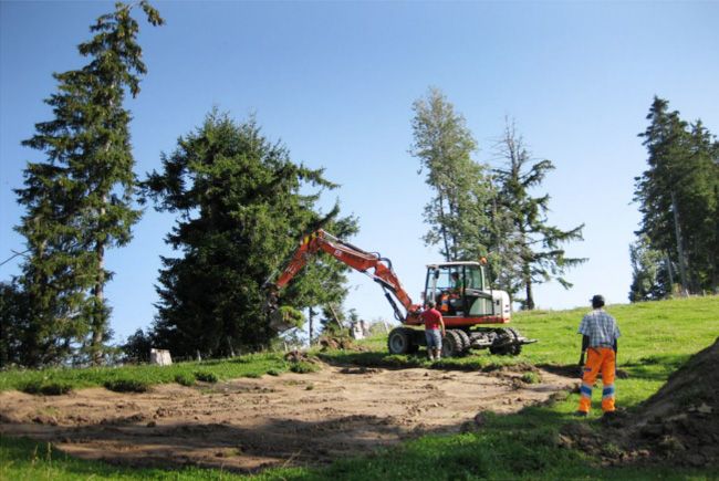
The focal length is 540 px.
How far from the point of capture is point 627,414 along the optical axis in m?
9.09

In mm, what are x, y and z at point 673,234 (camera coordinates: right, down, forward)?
(30042, -530, 51875)

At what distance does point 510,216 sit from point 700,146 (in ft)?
91.3

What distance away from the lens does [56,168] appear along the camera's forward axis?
78.7 feet

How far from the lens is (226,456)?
25.7 feet

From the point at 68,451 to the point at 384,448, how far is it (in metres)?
4.50

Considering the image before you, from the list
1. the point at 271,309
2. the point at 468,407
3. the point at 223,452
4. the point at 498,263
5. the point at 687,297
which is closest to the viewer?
the point at 223,452

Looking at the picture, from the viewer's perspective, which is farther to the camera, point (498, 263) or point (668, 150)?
point (668, 150)

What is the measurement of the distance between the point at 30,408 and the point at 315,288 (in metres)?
19.0

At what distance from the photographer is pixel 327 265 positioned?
1217 inches

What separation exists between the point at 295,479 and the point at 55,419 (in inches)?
230

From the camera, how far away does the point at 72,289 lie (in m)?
22.9

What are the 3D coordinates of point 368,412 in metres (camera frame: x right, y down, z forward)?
(0.20, 3.63, 11.39)

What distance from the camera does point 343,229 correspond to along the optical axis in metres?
33.7

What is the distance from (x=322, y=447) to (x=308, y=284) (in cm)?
2014

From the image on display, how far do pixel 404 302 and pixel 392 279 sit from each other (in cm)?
103

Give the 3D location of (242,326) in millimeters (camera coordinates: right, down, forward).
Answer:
(-5822, 4305, 27016)

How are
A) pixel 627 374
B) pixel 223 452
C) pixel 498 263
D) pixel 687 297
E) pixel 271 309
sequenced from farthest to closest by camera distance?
pixel 498 263
pixel 687 297
pixel 271 309
pixel 627 374
pixel 223 452

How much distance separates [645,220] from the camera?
5512cm

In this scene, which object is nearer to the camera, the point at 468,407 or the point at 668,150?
the point at 468,407

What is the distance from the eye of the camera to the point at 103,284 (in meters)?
24.1

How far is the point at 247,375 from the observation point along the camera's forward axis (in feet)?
52.4

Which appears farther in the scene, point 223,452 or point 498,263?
point 498,263
